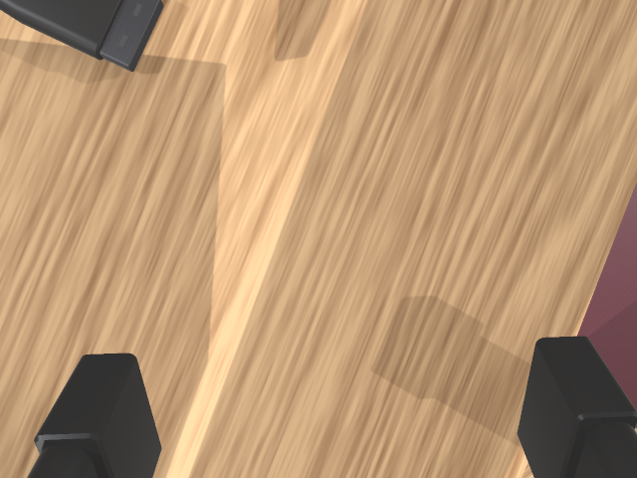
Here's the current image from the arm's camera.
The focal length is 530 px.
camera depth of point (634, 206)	995 mm
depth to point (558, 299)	179 mm
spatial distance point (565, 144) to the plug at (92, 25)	152 mm
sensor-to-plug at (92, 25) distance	151 mm
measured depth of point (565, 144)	177 mm
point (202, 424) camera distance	168 mm
